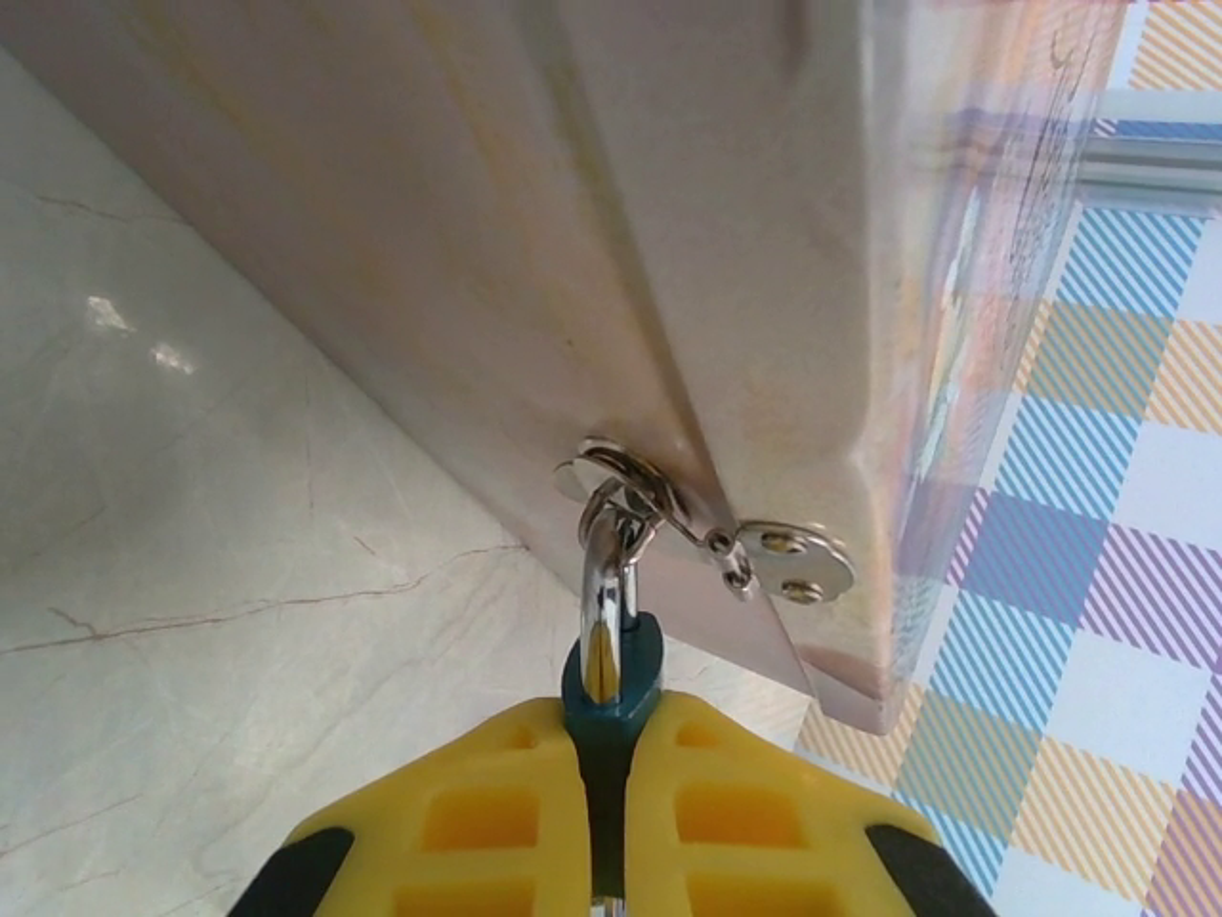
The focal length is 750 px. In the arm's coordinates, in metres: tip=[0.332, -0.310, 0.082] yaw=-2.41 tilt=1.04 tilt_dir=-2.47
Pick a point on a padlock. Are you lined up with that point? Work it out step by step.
Padlock: at (611, 692)
Spot straight below the gripper: (279, 589)
Gap right in the picture ≈ -0.004 m
Gap up in the picture ≈ 0.015 m (measured in the arm's xy plane; from this camera angle, the point appears below the landing spot)
Picture right, in the arm's axes = (cos(yaw), sin(yaw)) = (cos(-2.41), sin(-2.41)) = (-0.744, -0.668)
Picture up, in the arm's axes = (-sin(yaw), cos(yaw)) = (0.668, -0.744)
Move = gap right · picture right + gap up · picture up = -0.004 · (-0.744, -0.668) + 0.015 · (0.668, -0.744) = (0.013, -0.008) m
Goal = tip + move = (0.332, -0.310) + (0.013, -0.008) = (0.345, -0.318) m
Length of the move = √(0.013² + (-0.008)²) = 0.015 m
Lined up (within 0.02 m)? 0.015 < 0.02, so yes
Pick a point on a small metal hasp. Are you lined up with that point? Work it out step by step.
Small metal hasp: at (659, 503)
Spot straight below the gripper: (279, 589)
Gap right in the picture ≈ 0.009 m
Gap up in the picture ≈ 0.031 m
Picture right, in the arm's axes = (cos(yaw), sin(yaw)) = (cos(-2.41), sin(-2.41)) = (-0.744, -0.668)
Picture up, in the arm's axes = (-sin(yaw), cos(yaw)) = (0.668, -0.744)
Move = gap right · picture right + gap up · picture up = 0.009 · (-0.744, -0.668) + 0.031 · (0.668, -0.744) = (0.014, -0.029) m
Goal = tip + move = (0.332, -0.310) + (0.014, -0.029) = (0.346, -0.339) m
Length of the move = √(0.014² + (-0.029)²) = 0.032 m
Lined up (within 0.02 m)? 0.032 ≥ 0.02, so no
